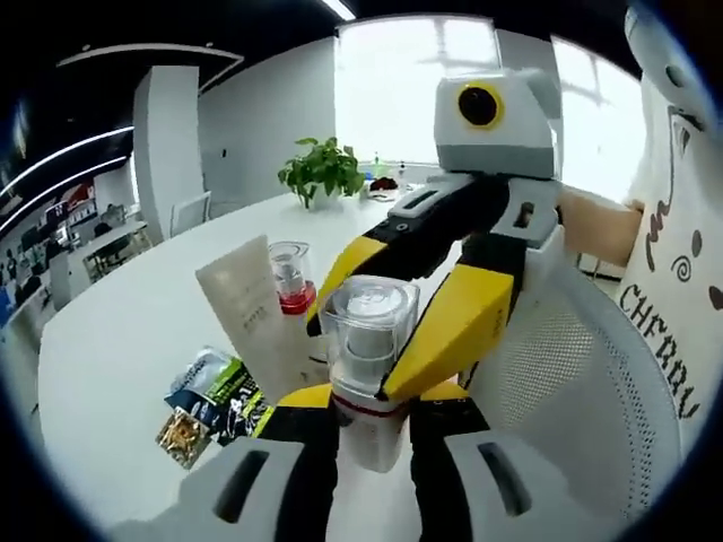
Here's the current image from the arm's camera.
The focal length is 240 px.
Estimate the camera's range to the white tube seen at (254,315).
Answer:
In this image, the depth of the white tube seen at (254,315) is roughly 14.4 centimeters.
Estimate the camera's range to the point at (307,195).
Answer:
In this image, the depth of the point at (307,195) is roughly 99.6 centimeters.
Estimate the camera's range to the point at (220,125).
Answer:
In this image, the depth of the point at (220,125) is roughly 246.5 centimeters.
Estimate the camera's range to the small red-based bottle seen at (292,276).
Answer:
In this image, the depth of the small red-based bottle seen at (292,276) is roughly 18.3 centimeters.
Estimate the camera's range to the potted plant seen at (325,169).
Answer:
In this image, the depth of the potted plant seen at (325,169) is roughly 92.1 centimeters.
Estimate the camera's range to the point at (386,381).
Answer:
In this image, the depth of the point at (386,381) is roughly 6.0 centimeters.
